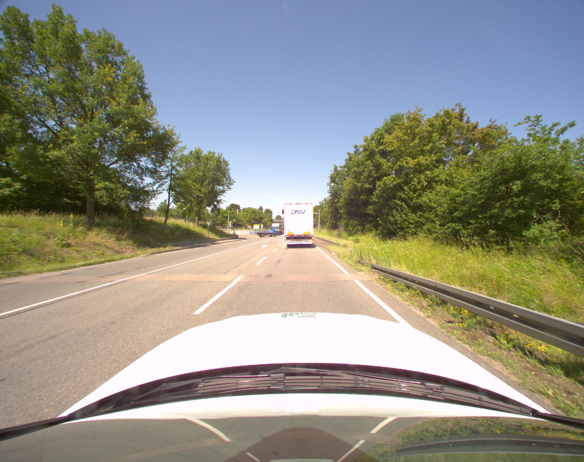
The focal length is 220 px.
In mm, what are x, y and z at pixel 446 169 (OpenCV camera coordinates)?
(7713, -3018, 11174)

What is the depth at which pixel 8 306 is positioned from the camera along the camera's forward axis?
4.54m

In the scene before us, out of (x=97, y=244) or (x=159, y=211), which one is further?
(x=159, y=211)

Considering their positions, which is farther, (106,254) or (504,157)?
(106,254)

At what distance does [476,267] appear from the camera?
6784mm

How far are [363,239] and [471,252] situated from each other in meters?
12.2

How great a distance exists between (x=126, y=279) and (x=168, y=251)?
10.8m

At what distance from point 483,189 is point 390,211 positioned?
8.35 m

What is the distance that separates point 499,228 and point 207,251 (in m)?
16.8

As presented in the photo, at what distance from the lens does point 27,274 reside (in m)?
8.11

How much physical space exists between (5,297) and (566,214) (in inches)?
619

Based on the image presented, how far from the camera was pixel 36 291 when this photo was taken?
5654 millimetres

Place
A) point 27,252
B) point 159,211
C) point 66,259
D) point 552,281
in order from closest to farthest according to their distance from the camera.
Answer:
point 552,281 < point 27,252 < point 66,259 < point 159,211

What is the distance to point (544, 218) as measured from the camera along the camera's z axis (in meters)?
7.46

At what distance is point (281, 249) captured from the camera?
18.2 m

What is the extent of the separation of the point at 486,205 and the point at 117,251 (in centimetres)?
2297

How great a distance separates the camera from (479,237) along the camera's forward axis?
8.33m

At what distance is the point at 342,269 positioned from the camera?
334 inches

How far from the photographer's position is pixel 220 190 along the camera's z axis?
33.8 meters

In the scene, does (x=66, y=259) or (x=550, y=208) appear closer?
(x=550, y=208)

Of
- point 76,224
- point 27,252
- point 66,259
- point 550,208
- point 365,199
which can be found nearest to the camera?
point 550,208

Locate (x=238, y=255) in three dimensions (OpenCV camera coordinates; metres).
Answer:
(-3.60, 1.60, 13.58)

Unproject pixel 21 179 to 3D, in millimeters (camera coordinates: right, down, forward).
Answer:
(-23830, -4341, 18975)
